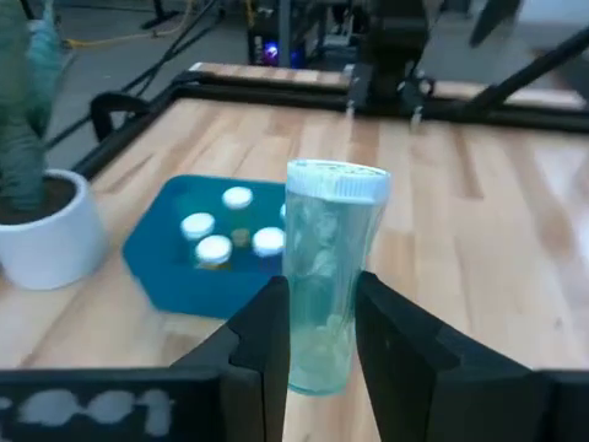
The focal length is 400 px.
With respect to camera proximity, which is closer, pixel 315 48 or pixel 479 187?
pixel 479 187

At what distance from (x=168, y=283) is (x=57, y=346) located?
0.108 meters

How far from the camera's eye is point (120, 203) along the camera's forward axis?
1.573 ft

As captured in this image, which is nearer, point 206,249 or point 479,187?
point 206,249

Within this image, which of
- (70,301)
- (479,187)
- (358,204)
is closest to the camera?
(358,204)

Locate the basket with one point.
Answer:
[171,263]

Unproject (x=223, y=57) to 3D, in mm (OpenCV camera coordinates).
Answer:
(-669, -1552, 3758)

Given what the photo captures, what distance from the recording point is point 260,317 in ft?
0.258

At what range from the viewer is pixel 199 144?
0.597 meters

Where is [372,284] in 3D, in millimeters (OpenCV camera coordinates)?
(19, 16, 98)

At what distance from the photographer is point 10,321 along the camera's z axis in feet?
1.117

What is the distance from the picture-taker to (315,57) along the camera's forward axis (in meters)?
3.101

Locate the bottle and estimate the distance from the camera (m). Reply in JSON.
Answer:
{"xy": [324, 289], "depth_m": 0.105}

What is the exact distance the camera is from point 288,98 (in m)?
0.703

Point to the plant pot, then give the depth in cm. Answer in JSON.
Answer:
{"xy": [43, 233], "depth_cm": 33.2}

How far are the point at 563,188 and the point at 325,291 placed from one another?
1.773ft

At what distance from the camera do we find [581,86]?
9.862ft

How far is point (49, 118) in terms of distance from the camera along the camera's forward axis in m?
0.312

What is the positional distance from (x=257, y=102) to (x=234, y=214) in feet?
1.282

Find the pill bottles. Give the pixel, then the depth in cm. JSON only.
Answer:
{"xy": [211, 249], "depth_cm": 32.4}
